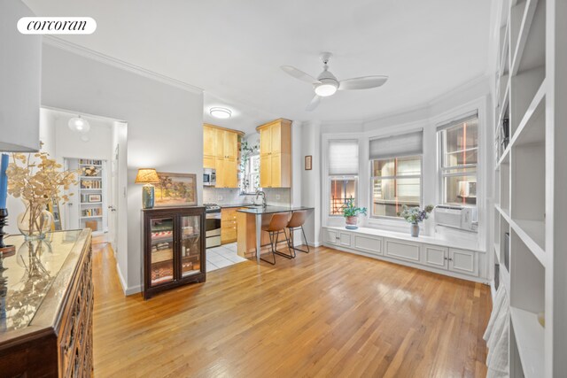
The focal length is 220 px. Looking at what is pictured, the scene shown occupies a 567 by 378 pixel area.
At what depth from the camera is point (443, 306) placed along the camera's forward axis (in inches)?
92.4

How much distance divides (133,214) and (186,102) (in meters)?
1.65

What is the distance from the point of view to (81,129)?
3.11 meters

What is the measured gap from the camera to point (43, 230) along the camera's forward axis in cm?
133

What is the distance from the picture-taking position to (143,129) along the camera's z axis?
2.70 metres

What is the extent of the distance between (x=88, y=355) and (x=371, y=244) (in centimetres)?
389

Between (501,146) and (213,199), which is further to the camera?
(213,199)

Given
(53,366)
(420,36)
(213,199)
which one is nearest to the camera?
(53,366)

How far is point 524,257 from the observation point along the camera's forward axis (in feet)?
3.52

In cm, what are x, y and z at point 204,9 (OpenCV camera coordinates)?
(-64, -145, 176)

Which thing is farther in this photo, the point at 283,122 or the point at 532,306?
the point at 283,122

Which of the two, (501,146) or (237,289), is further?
(237,289)

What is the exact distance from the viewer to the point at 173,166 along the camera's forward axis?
2.94 metres

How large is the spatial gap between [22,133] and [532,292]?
2025mm

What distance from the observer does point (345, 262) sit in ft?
12.3

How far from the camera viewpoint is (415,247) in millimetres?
3482

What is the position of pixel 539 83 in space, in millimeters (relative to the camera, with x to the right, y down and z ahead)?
(1293, -532, 1099)

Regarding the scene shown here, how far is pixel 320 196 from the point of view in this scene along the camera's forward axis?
15.6 feet

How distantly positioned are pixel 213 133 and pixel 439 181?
4.72m

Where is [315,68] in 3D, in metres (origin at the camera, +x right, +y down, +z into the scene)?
(0.38, -1.43, 2.59)

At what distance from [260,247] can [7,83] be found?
371 centimetres

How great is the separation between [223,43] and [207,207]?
3337mm

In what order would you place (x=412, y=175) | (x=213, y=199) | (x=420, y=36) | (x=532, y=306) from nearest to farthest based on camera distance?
(x=532, y=306)
(x=420, y=36)
(x=412, y=175)
(x=213, y=199)
